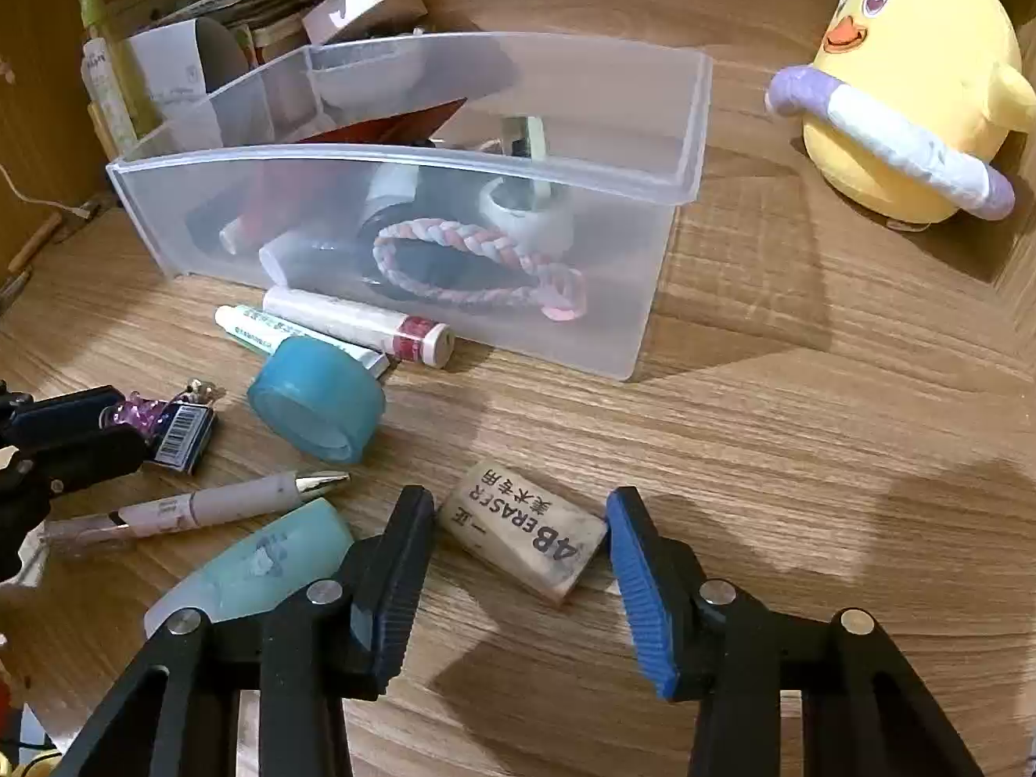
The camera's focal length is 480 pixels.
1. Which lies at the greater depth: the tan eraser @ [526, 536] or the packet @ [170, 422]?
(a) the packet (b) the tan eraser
a
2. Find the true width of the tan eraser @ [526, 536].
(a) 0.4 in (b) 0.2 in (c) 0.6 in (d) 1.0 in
d
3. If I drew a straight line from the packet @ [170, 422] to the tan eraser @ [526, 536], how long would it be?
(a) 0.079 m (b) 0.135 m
b
